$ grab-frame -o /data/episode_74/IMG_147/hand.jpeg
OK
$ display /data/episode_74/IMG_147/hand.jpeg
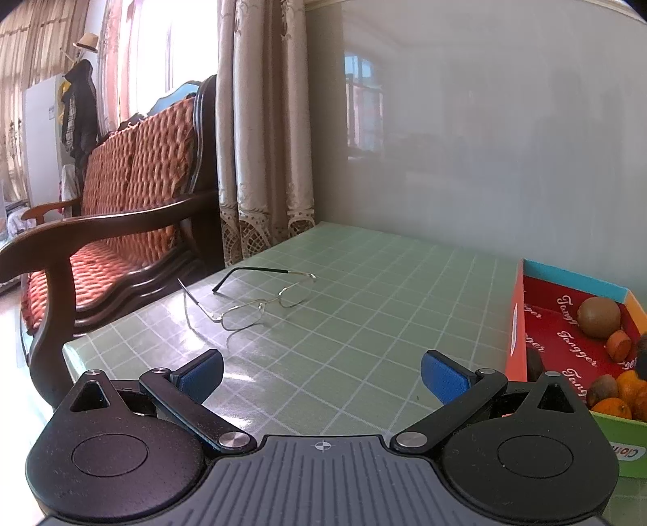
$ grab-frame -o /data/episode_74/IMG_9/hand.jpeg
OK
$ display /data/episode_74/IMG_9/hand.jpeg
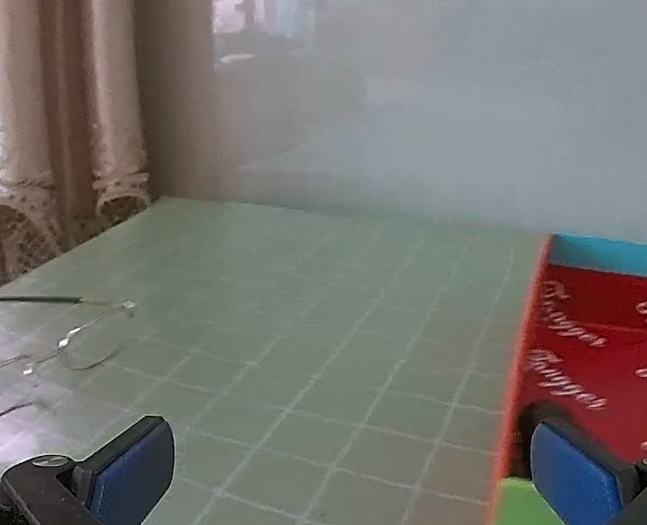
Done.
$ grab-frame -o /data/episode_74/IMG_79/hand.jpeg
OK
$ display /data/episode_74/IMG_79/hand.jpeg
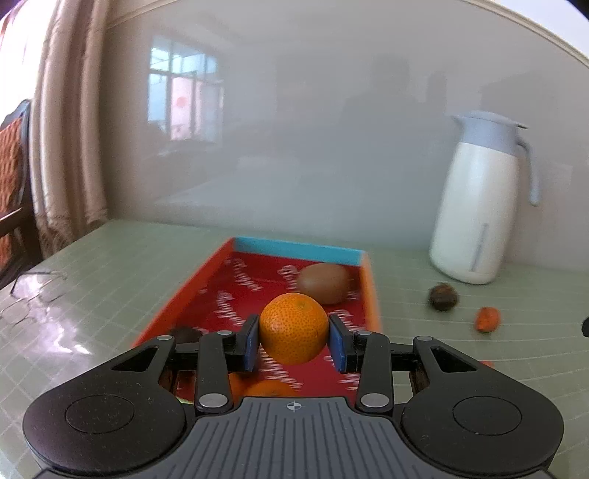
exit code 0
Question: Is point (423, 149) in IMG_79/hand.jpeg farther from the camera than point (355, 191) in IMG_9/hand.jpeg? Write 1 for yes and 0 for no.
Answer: 0

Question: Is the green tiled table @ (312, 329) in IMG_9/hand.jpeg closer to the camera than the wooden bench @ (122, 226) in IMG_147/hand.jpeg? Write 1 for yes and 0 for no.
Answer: 1

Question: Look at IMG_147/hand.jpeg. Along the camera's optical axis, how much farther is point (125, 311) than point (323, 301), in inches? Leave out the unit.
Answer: 9.6

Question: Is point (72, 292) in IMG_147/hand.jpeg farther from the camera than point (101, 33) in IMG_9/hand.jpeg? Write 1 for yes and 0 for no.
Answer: 0

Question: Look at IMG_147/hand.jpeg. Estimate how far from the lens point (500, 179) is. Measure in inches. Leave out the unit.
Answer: 17.6

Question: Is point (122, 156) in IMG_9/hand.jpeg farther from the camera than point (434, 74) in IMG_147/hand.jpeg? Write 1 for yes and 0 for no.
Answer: 1

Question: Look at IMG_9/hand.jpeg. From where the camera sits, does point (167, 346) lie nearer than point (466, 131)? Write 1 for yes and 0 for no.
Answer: 1

